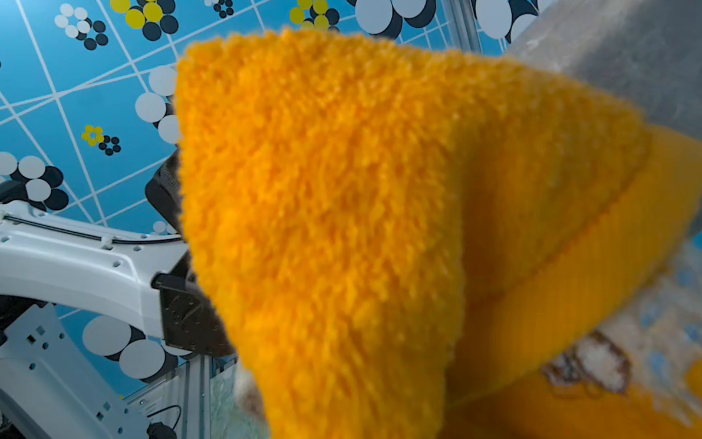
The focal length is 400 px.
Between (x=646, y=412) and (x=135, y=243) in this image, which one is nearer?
(x=646, y=412)

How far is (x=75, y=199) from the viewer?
68.6cm

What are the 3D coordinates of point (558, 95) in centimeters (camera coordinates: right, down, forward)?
(3.2, -1.8, 6.0)

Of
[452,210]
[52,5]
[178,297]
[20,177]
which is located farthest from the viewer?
[20,177]

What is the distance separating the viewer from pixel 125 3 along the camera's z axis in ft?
1.978

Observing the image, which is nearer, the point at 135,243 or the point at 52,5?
the point at 135,243

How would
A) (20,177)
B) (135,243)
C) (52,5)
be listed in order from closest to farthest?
1. (135,243)
2. (52,5)
3. (20,177)

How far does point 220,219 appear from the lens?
57 mm

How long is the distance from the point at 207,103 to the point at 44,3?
0.751m

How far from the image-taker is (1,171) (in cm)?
63.5

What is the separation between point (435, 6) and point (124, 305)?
74.1cm

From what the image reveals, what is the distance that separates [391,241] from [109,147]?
76.4 cm

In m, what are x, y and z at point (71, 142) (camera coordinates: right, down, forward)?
(-0.479, -0.125, 0.651)

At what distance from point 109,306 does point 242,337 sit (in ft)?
1.000

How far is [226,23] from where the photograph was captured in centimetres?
66.0

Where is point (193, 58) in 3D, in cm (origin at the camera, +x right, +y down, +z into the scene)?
(-2.4, -2.4, 5.8)

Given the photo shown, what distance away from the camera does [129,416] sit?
0.476m

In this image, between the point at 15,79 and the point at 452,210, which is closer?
the point at 452,210

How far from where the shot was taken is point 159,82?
2.166ft

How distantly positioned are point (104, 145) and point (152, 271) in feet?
1.601

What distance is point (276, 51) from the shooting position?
5.7 centimetres

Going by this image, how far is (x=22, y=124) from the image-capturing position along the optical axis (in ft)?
2.030

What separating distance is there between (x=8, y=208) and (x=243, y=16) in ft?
1.559
